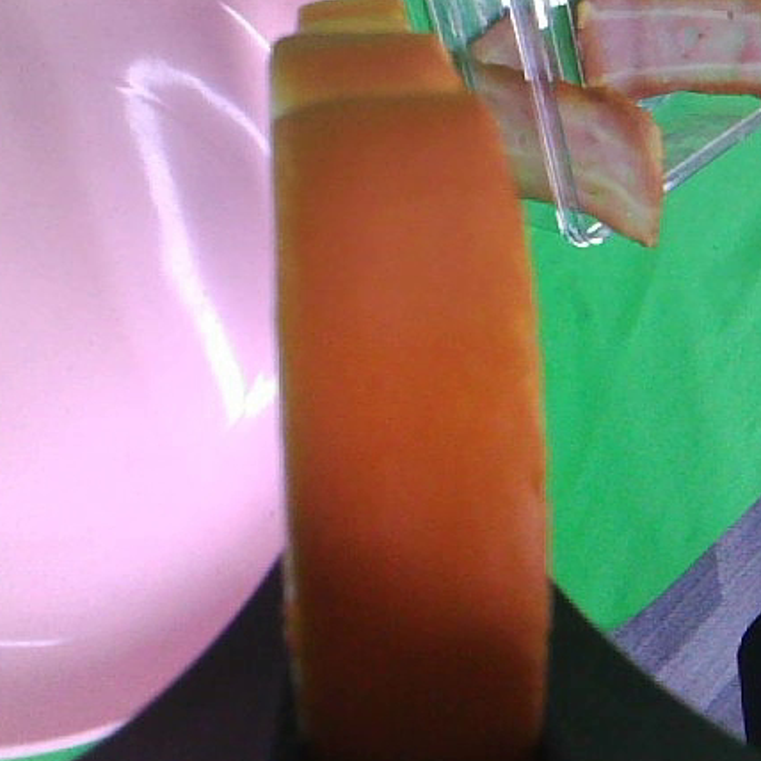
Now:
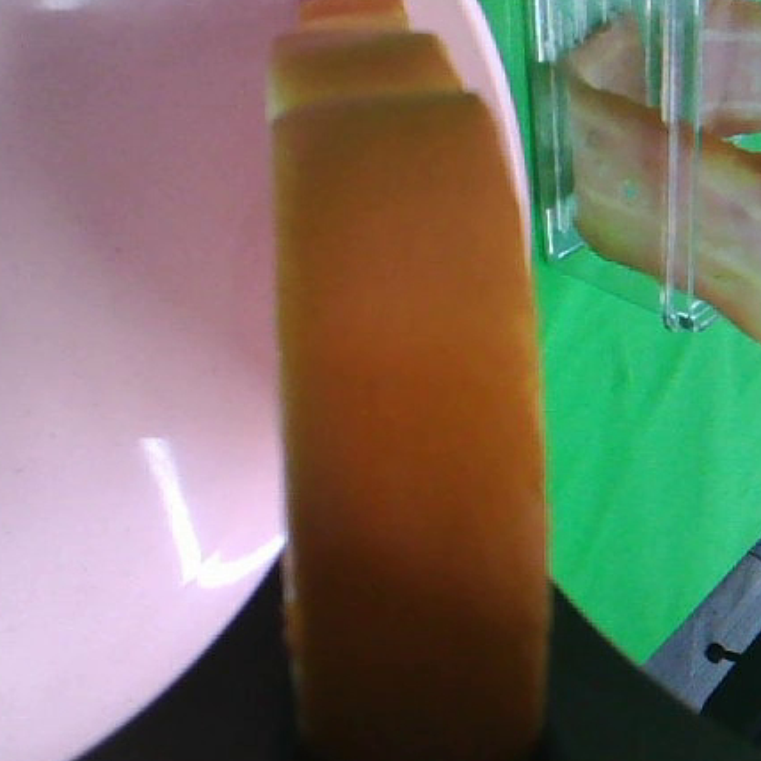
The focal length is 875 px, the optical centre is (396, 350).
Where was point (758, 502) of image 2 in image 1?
out of view
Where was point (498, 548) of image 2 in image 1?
moved
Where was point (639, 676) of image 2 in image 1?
on the gripper
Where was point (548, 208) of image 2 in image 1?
hidden
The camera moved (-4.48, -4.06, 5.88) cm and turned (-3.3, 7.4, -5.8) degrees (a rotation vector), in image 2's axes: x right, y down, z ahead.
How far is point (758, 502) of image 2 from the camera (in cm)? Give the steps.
Match in image 1: out of view, so can't triangulate
Depth by eye ≈ 43.5 cm
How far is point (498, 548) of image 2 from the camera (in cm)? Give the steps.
Match in image 1: it moved, so can't triangulate
Depth by eye ≈ 6.5 cm
